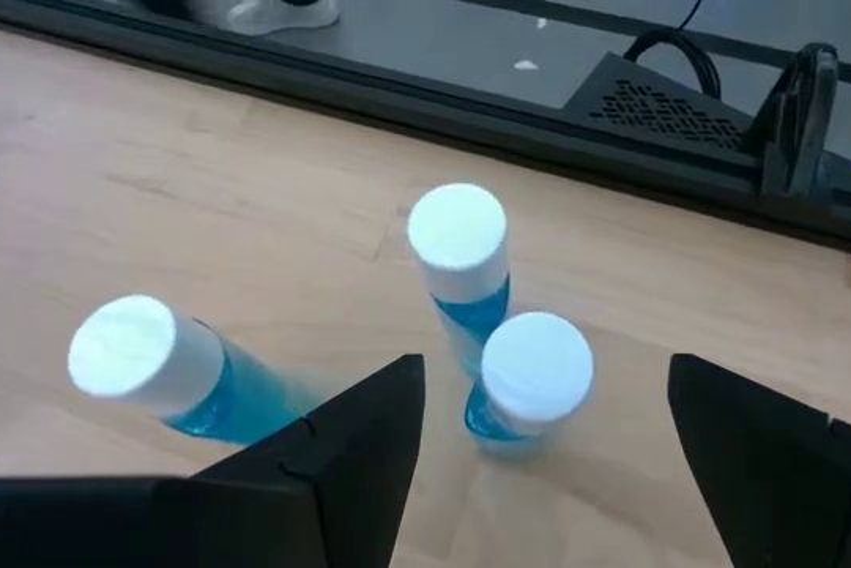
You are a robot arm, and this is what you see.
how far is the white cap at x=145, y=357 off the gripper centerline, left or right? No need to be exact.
That's 8 cm to the left.
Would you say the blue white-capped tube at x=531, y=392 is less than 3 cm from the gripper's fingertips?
yes
